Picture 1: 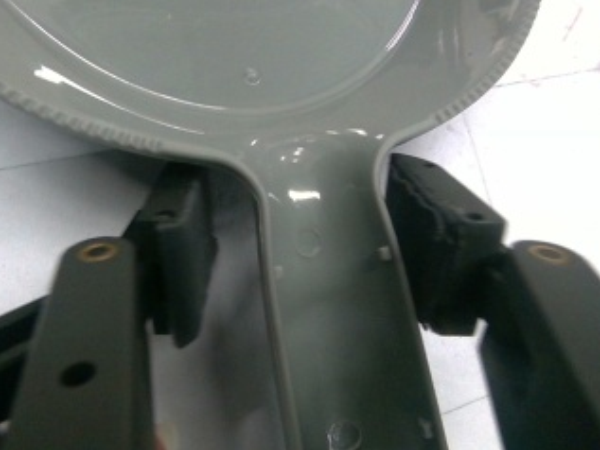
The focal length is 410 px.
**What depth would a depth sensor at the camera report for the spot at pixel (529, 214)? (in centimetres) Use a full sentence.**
The z-distance from the camera to the spot at pixel (529, 214) is 13.5 cm.

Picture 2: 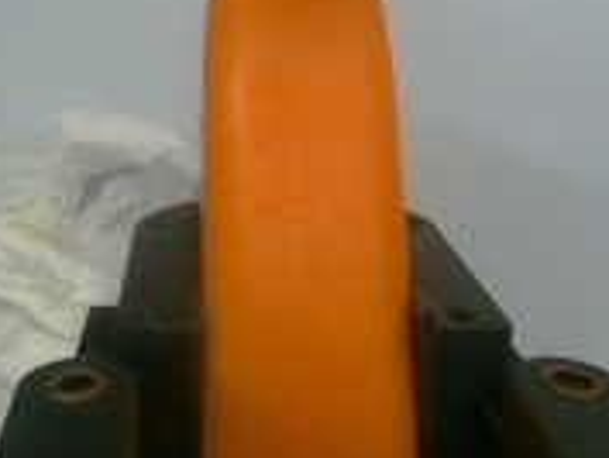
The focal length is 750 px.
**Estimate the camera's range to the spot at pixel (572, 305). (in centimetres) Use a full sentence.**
The spot at pixel (572, 305) sits 18.0 cm from the camera.

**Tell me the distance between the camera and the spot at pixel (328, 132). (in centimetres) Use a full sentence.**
Relative to the camera, the spot at pixel (328, 132) sits at a depth of 8.9 cm.

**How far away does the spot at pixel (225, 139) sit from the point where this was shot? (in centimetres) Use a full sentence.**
The camera's distance to the spot at pixel (225, 139) comes out to 8.9 cm.

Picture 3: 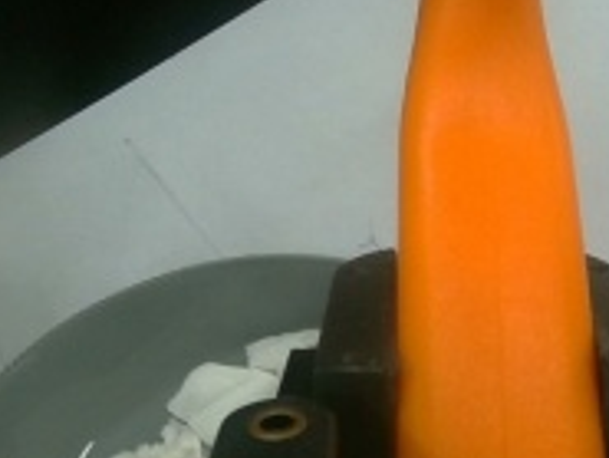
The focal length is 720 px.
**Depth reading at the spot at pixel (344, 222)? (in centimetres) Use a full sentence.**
The spot at pixel (344, 222) lies at roughly 28.2 cm from the camera.

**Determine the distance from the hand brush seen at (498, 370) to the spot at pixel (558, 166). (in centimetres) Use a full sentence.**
The straight-line distance between the hand brush seen at (498, 370) and the spot at pixel (558, 166) is 3.0 cm.

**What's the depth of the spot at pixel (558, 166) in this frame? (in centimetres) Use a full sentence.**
From the look of it, the spot at pixel (558, 166) is 9.1 cm from the camera.

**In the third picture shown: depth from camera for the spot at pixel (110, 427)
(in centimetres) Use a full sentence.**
The spot at pixel (110, 427) lies at roughly 25.4 cm from the camera.

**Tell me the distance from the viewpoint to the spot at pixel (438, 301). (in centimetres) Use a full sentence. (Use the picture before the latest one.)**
The spot at pixel (438, 301) appears at a camera distance of 8.3 cm.

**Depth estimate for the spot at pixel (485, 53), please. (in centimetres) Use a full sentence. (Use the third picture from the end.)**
From where the picture was taken, the spot at pixel (485, 53) is about 11.2 cm away.

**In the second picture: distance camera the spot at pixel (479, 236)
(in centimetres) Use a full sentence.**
The camera is separated from the spot at pixel (479, 236) by 19.3 cm.

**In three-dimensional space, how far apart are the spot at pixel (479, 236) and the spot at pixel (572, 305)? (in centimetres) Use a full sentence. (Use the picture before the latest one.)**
Measured in 3D, the distance from the spot at pixel (479, 236) to the spot at pixel (572, 305) is 2.7 cm.

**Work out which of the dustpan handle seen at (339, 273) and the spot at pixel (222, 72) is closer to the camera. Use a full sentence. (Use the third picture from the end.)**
Of the dustpan handle seen at (339, 273) and the spot at pixel (222, 72), the shallower in depth is the dustpan handle seen at (339, 273).

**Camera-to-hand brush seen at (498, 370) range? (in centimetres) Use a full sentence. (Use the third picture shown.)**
Along the camera's viewing axis, the hand brush seen at (498, 370) is 7.8 cm out.

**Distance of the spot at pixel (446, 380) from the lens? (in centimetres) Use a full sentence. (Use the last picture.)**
The range from the camera to the spot at pixel (446, 380) is 7.8 cm.

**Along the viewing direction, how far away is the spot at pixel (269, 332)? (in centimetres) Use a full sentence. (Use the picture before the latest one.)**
The spot at pixel (269, 332) sits 8.0 cm from the camera.

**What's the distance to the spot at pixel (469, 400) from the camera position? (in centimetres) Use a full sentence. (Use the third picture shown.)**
From the lens, the spot at pixel (469, 400) is about 7.7 cm away.

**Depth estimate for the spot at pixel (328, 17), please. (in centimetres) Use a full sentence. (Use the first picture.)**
The camera's distance to the spot at pixel (328, 17) comes out to 11.8 cm.

